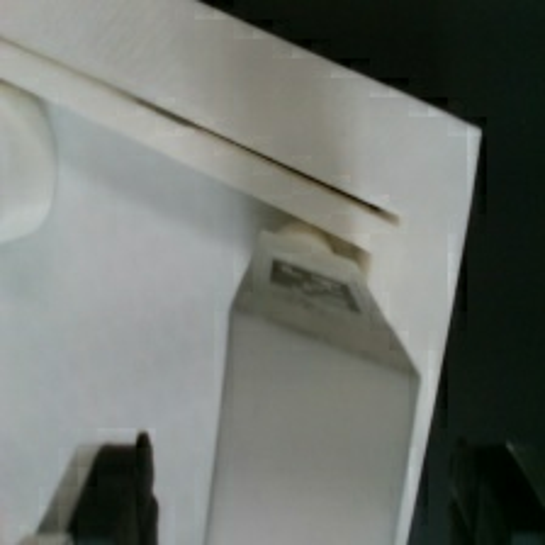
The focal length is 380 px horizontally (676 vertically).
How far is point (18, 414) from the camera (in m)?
0.161
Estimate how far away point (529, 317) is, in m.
0.149
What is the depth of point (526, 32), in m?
0.140
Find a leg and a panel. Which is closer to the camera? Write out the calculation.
Leg: at (317, 366), depth ≈ 6.1 cm
Panel: at (147, 293), depth ≈ 15.4 cm
Depths: 6.1 < 15.4
Answer: leg
